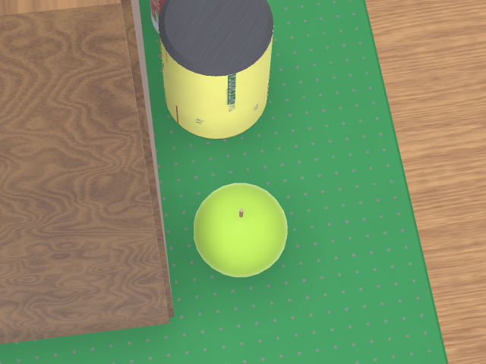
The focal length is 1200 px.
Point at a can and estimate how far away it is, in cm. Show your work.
Location: (216, 64)
Edges: (162, 69), (269, 69)
Apparent span = 269 − 162 = 107 px
Actual span ≈ 7.0 cm
Depth = focal length × actual span / apparent span = 1200 × 7.0 / 107 = 78.5 cm
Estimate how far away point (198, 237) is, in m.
0.784
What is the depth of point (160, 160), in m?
0.848
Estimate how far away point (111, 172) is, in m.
0.541
